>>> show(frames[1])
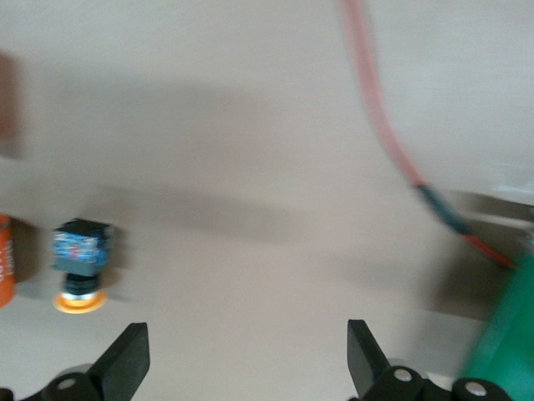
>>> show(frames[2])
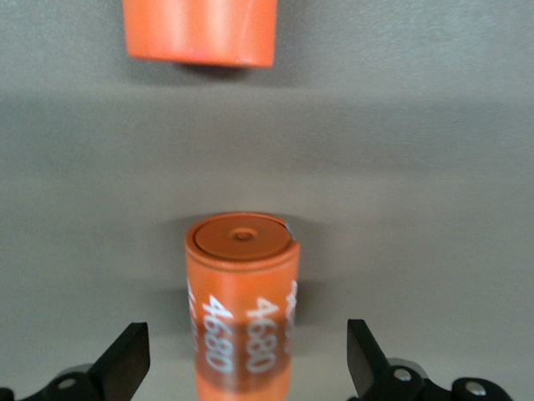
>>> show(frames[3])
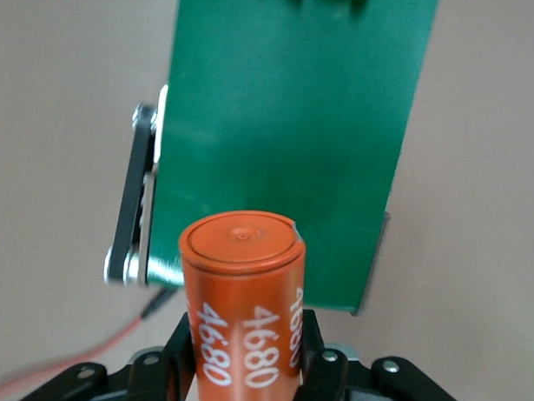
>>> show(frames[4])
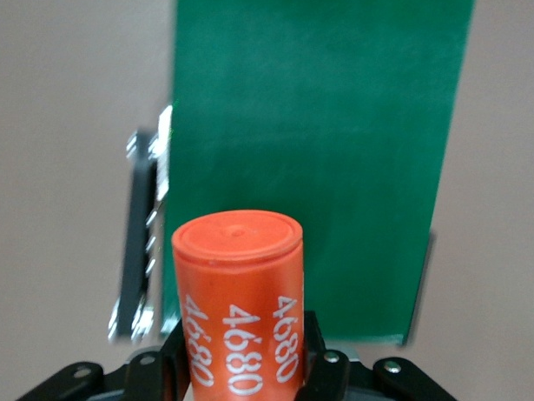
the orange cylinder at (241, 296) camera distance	10.7 cm.
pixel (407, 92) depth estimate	17.4 cm.
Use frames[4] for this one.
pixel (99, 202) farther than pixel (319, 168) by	6.4 cm.
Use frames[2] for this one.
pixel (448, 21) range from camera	13.0 cm.
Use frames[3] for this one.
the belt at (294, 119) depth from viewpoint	20.4 cm.
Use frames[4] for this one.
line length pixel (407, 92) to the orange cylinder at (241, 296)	13.7 cm.
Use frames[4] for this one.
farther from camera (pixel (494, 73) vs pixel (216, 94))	Pixel (494, 73).
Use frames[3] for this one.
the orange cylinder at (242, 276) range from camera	11.3 cm.
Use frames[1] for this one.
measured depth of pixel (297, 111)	25.7 cm.
